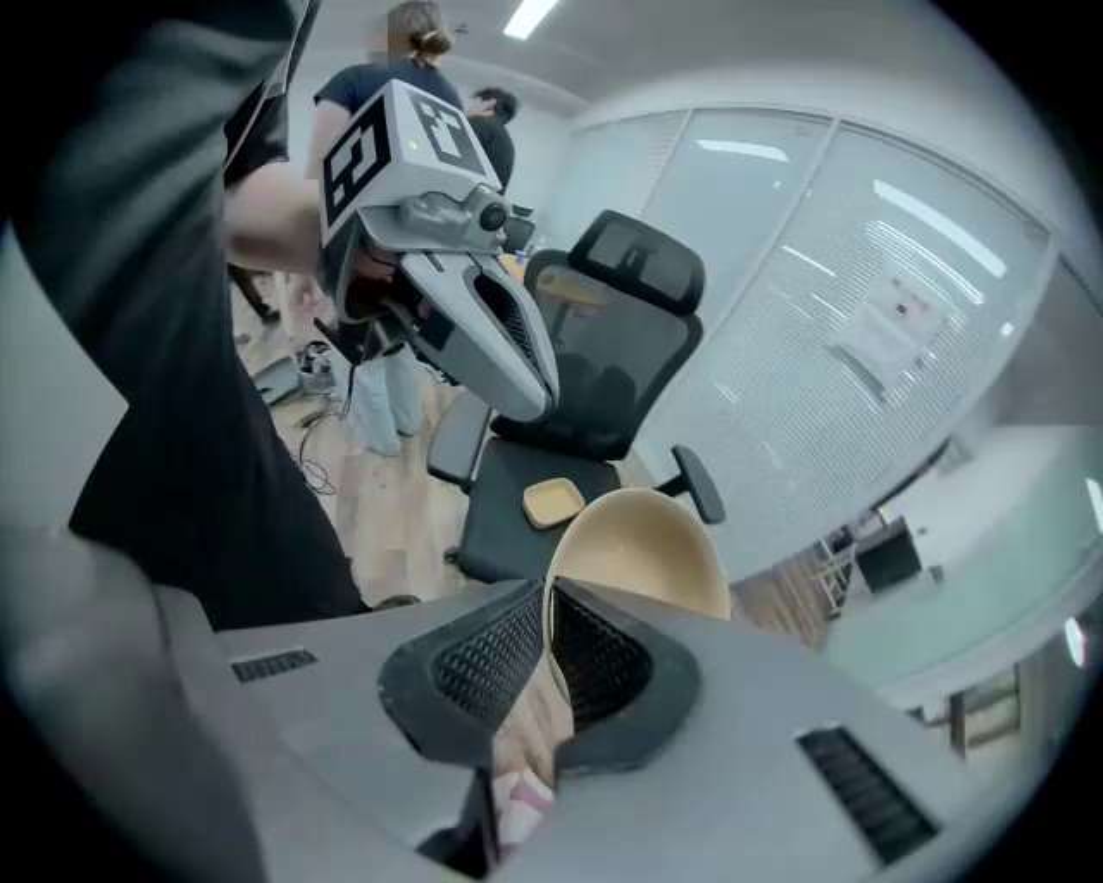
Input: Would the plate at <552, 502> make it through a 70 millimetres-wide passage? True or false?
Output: false
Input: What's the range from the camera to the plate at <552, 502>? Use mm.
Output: 727 millimetres
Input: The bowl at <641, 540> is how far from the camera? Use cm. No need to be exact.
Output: 14 centimetres
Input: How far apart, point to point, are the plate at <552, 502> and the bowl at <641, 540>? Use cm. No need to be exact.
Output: 60 centimetres
